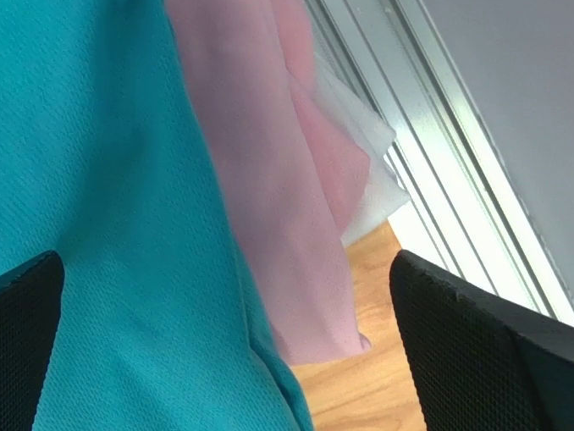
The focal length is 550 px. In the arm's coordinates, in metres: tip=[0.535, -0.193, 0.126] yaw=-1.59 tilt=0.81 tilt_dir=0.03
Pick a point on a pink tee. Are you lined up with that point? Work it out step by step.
Pink tee: at (256, 144)
Spot straight below the gripper: (236, 235)
Offset right in the picture ≈ 0.007 m
Offset up in the picture ≈ 0.031 m
Picture right, in the arm's axes = (cos(yaw), sin(yaw)) = (cos(-1.59), sin(-1.59)) = (-0.019, -1.000)
Picture up, in the arm's axes = (-sin(yaw), cos(yaw)) = (1.000, -0.019)
Move = offset right × picture right + offset up × picture up = 0.007 × (-0.019, -1.000) + 0.031 × (1.000, -0.019) = (0.031, -0.008) m
Goal = tip + move = (0.535, -0.193) + (0.031, -0.008) = (0.566, -0.201) m
Distance to move = √(0.031² + (-0.008)²) = 0.032 m
Lined up (within 0.02 m)? 0.032 ≥ 0.02, so no
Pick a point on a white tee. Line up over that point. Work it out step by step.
White tee: at (381, 196)
Spot straight below the gripper: (236, 235)
Offset right in the picture ≈ 0.062 m
Offset up in the picture ≈ 0.008 m
Picture right, in the arm's axes = (cos(yaw), sin(yaw)) = (cos(-1.59), sin(-1.59)) = (-0.019, -1.000)
Picture up, in the arm's axes = (-sin(yaw), cos(yaw)) = (1.000, -0.019)
Move = offset right × picture right + offset up × picture up = 0.062 × (-0.019, -1.000) + 0.008 × (1.000, -0.019) = (0.007, -0.062) m
Goal = tip + move = (0.535, -0.193) + (0.007, -0.062) = (0.542, -0.255) m
Distance to move = √(0.007² + (-0.062)²) = 0.062 m
Lined up before the move (within 0.02 m)? 0.062 ≥ 0.02, so no
